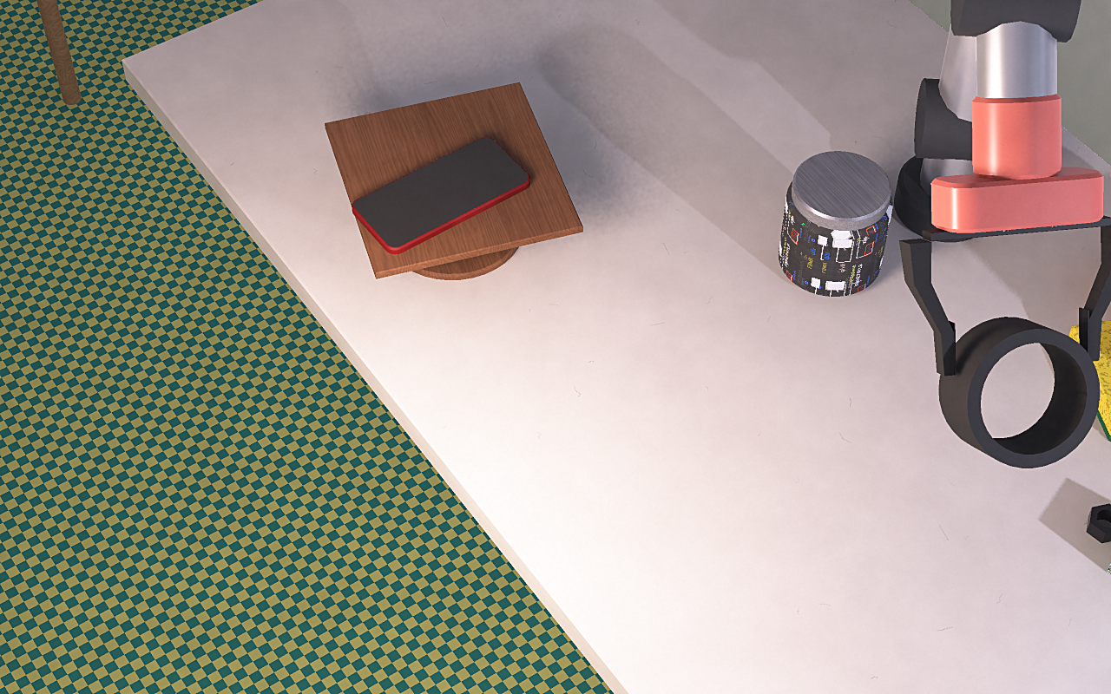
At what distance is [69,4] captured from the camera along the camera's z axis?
312.9 centimetres

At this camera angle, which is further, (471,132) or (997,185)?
(471,132)

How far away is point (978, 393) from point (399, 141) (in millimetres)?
612

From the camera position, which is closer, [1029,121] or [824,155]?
[1029,121]

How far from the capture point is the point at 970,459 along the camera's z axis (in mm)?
1535

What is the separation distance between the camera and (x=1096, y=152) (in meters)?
2.269

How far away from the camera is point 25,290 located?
2.736 m

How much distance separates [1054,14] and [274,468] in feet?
5.034

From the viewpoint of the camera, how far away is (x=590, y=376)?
1.588 meters

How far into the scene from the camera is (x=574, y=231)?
1602 mm

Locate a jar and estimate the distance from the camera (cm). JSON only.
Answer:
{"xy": [835, 224], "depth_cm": 157.4}

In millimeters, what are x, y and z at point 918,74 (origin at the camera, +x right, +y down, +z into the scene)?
(346, -260, 1823)

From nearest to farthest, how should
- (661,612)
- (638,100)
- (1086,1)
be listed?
(661,612) < (638,100) < (1086,1)

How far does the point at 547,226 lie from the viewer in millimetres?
1600

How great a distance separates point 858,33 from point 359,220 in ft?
1.846

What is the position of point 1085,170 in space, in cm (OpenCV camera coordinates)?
(35.2, -11.7, 127.3)

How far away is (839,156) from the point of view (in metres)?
1.615

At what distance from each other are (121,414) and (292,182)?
0.963m
